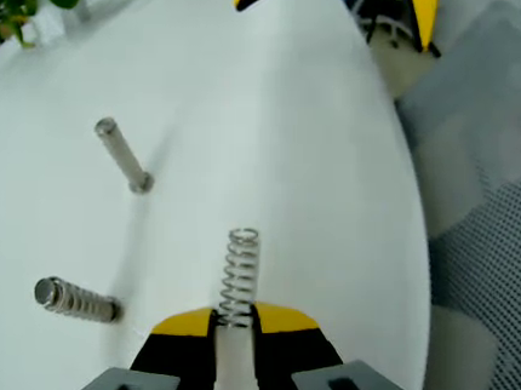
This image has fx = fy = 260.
If a laser dot intended for the spring-covered pin at (76, 300) fell on the spring, would the dot be off to the left or right of where it should be? Answer: right
Which side of the photo is the bare metal pin at (122, 155) on, left or right? Answer: left
If the spring-covered pin at (76, 300) gets towed away from the middle of the image, which side goes last, right or left? Answer: right
If the image is turned a quarter turn counterclockwise, does the bare metal pin at (122, 155) end up lower or higher than the spring? Answer: lower
If the picture were flipped upside down, would the bare metal pin at (122, 155) be below the spring? Answer: yes
For a loop over y counting down from height-1 in top-left-origin pixel coordinates, which is reached first, the spring or the bare metal pin at (122, 155)? Answer: the spring
